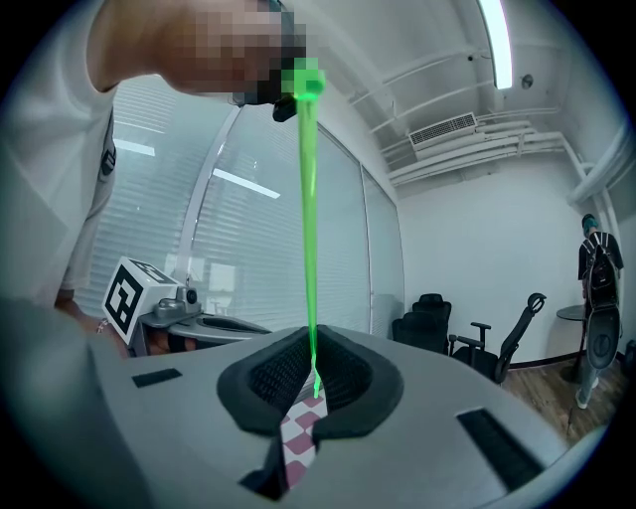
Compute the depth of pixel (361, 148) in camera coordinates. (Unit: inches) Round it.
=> 56 in
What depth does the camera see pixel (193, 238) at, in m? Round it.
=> 0.36 m
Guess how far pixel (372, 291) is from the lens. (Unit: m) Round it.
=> 1.08 m
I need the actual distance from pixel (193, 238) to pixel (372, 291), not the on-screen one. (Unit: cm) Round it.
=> 111 cm
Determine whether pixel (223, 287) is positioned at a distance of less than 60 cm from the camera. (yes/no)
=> yes
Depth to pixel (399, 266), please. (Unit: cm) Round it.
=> 174 cm
